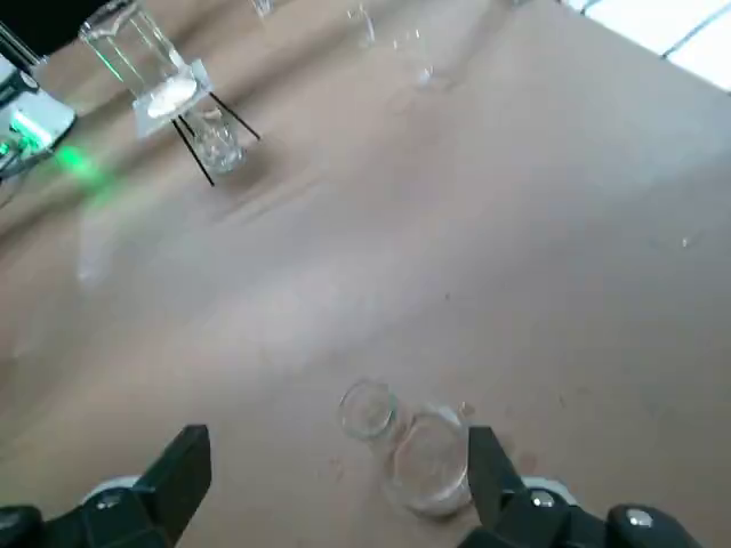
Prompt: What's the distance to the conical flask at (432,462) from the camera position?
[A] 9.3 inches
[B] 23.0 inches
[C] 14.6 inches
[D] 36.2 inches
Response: C

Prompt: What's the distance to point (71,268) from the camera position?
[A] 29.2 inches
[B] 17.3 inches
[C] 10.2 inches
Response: A

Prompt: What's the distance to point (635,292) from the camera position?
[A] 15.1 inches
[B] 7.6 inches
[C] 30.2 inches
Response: A

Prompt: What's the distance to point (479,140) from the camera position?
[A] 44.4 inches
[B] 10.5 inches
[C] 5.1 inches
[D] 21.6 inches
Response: D

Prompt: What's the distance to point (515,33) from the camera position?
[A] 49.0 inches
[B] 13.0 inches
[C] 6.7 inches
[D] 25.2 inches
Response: D

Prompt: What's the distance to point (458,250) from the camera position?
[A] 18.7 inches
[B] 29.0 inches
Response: A

